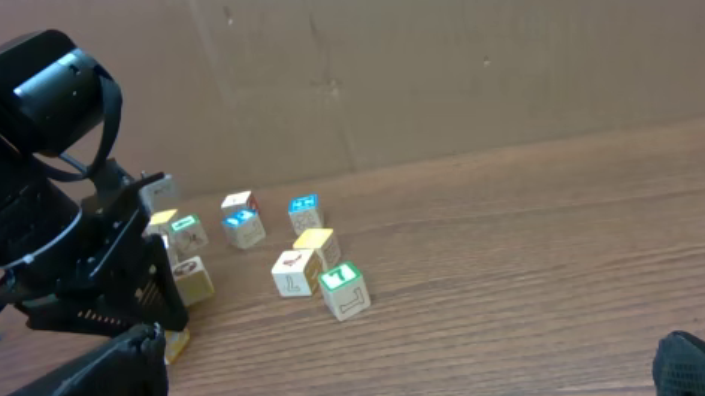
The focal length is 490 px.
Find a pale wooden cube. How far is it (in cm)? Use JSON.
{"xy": [297, 268], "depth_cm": 41.6}
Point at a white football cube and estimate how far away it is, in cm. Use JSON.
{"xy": [241, 200], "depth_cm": 56.4}
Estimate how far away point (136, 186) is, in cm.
38.1
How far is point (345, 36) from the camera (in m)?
0.579
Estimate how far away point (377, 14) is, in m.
0.565
